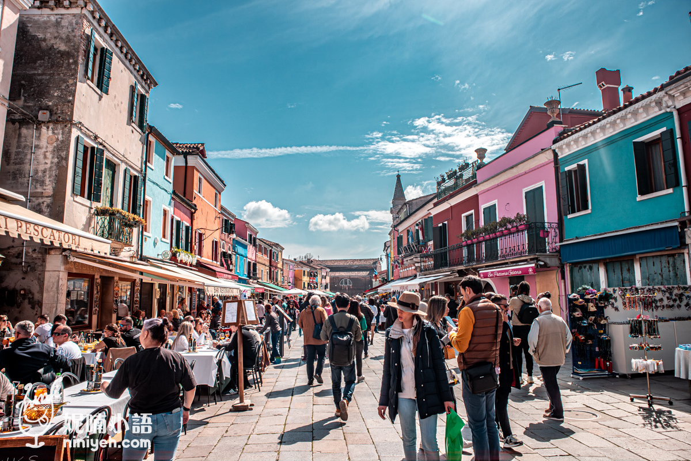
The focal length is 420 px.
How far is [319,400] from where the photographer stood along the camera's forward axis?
6.77m

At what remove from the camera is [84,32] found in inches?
412

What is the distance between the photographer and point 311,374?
8.02 meters

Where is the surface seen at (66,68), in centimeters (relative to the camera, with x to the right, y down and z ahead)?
(-676, -391, 1019)

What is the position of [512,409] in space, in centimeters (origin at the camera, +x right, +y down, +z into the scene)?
(234, 250, 588)

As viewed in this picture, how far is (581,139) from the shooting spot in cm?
1179

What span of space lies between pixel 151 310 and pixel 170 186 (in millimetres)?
5289

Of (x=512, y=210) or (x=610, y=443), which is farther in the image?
(x=512, y=210)

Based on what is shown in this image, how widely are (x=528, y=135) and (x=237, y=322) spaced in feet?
52.0

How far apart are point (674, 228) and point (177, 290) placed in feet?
56.4

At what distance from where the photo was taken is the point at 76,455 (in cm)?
329

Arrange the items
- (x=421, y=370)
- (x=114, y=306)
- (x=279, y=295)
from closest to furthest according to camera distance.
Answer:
(x=421, y=370)
(x=114, y=306)
(x=279, y=295)

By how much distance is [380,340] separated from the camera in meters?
16.1

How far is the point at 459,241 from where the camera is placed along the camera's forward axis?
19.7 m

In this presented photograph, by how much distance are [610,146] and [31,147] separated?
14212 mm

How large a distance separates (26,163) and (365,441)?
32.8 ft

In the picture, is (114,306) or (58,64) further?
(114,306)

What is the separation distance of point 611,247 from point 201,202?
62.3 feet

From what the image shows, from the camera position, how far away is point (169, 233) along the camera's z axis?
17.7m

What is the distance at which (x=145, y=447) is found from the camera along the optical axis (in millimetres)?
3070

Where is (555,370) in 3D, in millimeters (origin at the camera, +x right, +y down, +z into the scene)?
(2652, 1759, 5297)

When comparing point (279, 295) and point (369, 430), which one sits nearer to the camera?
point (369, 430)

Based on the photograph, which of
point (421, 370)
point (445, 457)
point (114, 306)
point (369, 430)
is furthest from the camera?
point (114, 306)
